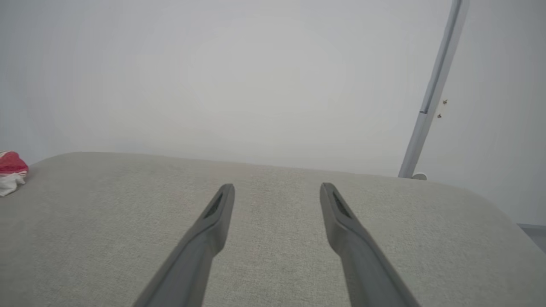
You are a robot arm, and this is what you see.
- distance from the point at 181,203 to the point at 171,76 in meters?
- Around 0.389m
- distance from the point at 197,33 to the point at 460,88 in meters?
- Around 0.684m
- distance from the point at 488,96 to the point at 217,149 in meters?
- Around 0.751m
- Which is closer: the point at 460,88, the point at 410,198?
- The point at 410,198
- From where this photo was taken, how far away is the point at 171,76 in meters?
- Around 0.568m
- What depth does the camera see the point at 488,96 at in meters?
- Around 0.521m
